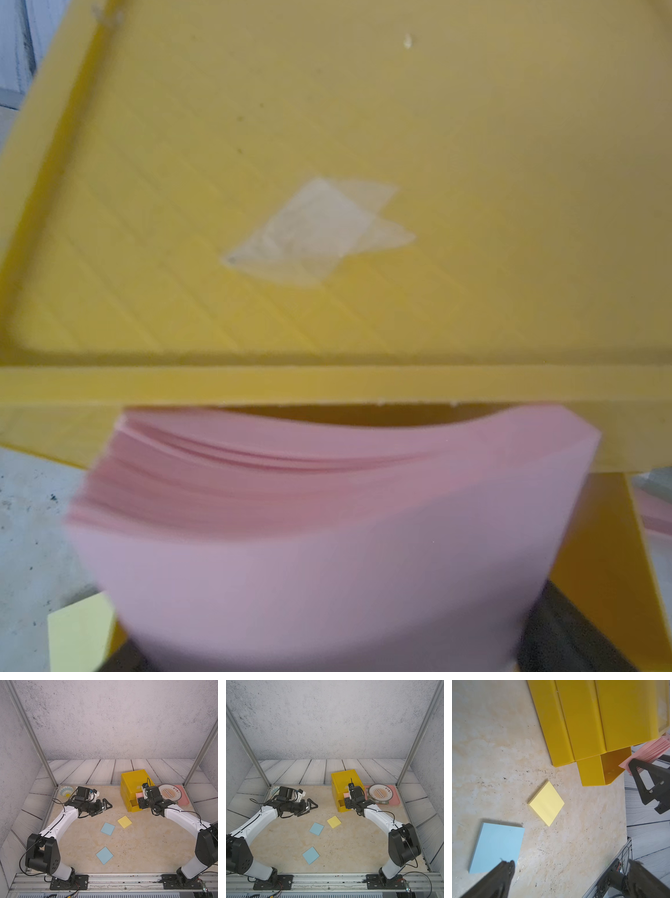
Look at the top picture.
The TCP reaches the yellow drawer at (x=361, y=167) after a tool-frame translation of 0.003 metres left, 0.083 metres up and 0.039 metres forward.
